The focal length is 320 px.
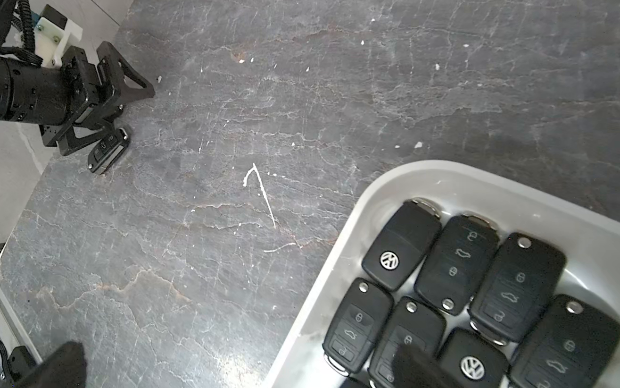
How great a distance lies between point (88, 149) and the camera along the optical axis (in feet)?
1.35

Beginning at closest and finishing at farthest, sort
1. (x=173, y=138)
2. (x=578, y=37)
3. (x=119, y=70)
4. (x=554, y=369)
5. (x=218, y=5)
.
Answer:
(x=554, y=369), (x=578, y=37), (x=119, y=70), (x=173, y=138), (x=218, y=5)

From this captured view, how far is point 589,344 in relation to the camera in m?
0.23

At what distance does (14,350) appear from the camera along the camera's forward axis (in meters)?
0.36

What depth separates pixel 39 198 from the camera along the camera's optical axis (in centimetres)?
42.2

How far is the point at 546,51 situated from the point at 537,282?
0.549 feet

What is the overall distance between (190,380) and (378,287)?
0.20 meters

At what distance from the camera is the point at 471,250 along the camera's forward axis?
0.829 ft

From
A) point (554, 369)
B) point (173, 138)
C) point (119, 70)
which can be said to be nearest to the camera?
point (554, 369)

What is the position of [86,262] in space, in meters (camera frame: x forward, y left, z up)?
(0.370, 0.293, -0.085)

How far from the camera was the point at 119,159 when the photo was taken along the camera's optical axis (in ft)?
1.28

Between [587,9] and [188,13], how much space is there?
414 millimetres

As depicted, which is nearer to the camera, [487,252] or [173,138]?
[487,252]

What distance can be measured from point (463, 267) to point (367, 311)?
72 mm

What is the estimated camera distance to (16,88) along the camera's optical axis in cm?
24.1

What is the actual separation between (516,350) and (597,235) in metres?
0.08

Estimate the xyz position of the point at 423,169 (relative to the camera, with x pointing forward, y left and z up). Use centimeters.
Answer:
(22.5, -7.0, 1.6)

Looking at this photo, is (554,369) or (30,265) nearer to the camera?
(554,369)

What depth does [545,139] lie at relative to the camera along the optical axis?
27.4 centimetres

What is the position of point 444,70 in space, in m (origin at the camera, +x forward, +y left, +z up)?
(0.304, -0.113, 0.102)

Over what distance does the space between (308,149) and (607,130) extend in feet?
0.69

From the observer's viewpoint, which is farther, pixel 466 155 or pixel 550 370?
pixel 466 155

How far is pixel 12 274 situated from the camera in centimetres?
40.3
